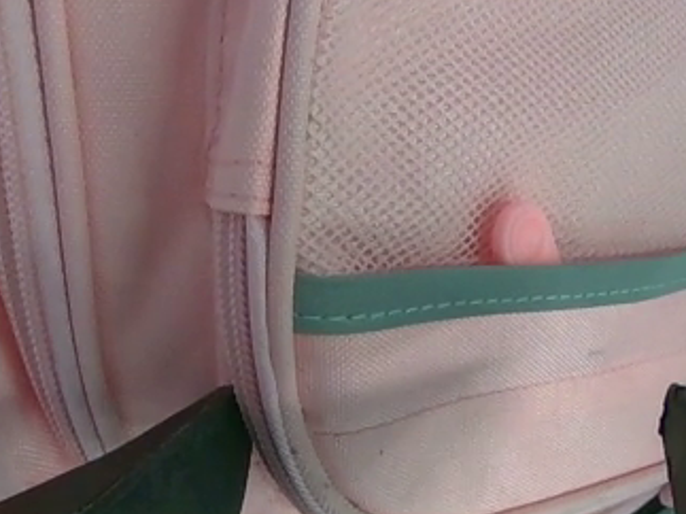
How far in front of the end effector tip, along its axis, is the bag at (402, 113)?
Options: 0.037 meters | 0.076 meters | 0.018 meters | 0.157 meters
0.037 meters
